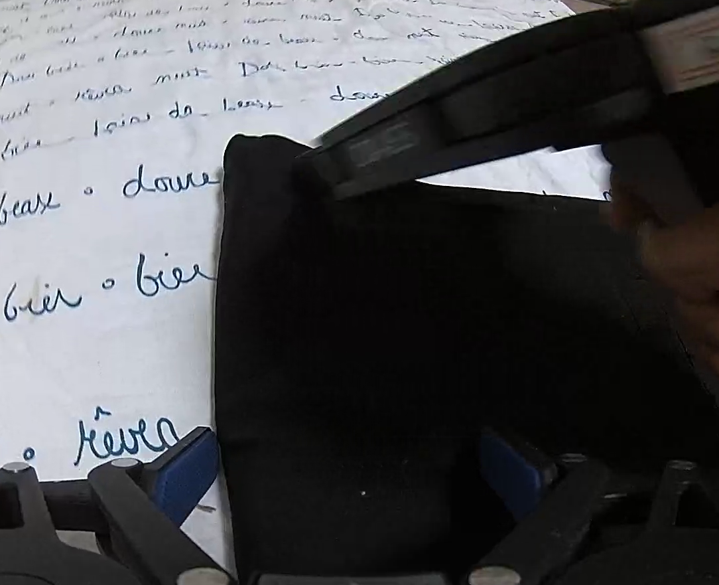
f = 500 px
the white sheet at (22, 271)/point (266, 403) closer to camera:
point (266, 403)
lens-to-point (511, 406) distance:
0.160 m
point (403, 562) z-depth:
0.123 m
camera depth of point (91, 8):
0.422 m
the white sheet at (22, 271) to point (198, 259) dist:
0.082 m
